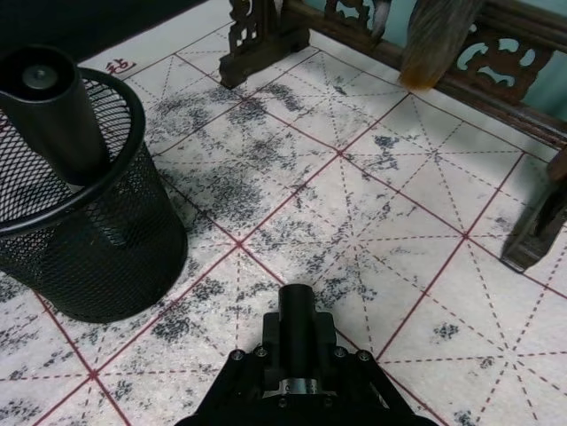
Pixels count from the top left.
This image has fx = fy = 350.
Query: Length of the straight line joining pixel (310, 306) and pixel (376, 175)?
Options: 124 millimetres | 80 millimetres
Result: 124 millimetres
Query: What depth would a depth sensor at the camera report for pixel (260, 83)?
Options: 152 millimetres | 38 millimetres | 305 millimetres | 75 millimetres
Result: 305 millimetres
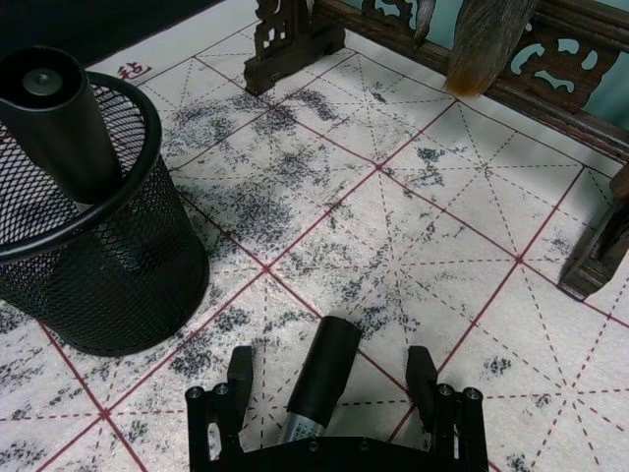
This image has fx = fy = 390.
Query: Length of the straight line joining pixel (290, 385) and pixel (459, 283)?
Options: 72 millimetres | 104 millimetres
Result: 104 millimetres
Query: What depth would a depth sensor at the camera report for pixel (617, 164)?
Options: 163 millimetres | 258 millimetres
Result: 258 millimetres
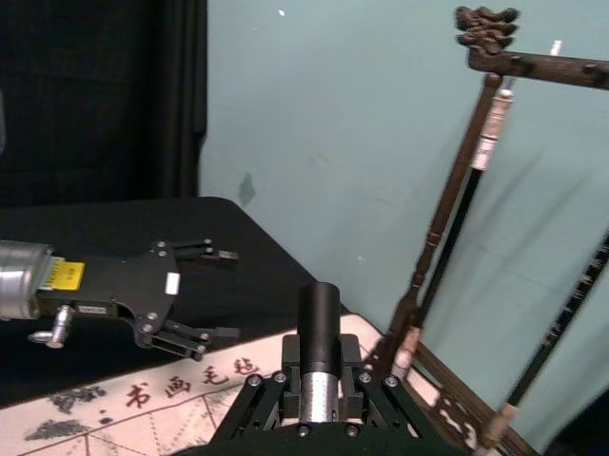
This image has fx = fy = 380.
Query: Length of the straight line joining pixel (508, 402) and pixel (151, 61)?
Options: 892 millimetres | 532 millimetres
Result: 892 millimetres
Query: What depth would a depth sensor at the camera report for pixel (508, 402)?
Options: 247 millimetres | 157 millimetres
Result: 247 millimetres
